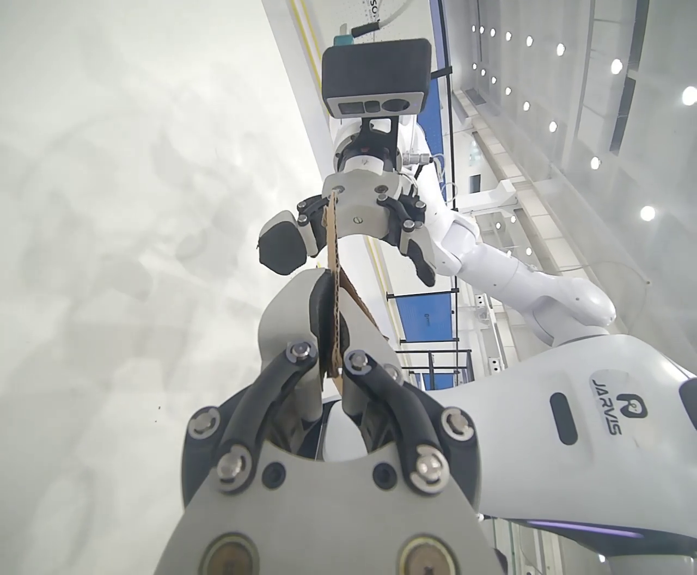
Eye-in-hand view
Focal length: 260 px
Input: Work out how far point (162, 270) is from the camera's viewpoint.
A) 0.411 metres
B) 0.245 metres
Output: B
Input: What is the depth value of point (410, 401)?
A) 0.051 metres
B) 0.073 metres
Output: B
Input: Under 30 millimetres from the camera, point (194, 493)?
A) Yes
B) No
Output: B
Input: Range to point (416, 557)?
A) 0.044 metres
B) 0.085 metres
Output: A
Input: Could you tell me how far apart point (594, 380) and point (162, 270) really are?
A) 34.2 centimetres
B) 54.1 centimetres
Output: B
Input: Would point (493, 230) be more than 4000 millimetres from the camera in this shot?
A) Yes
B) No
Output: A
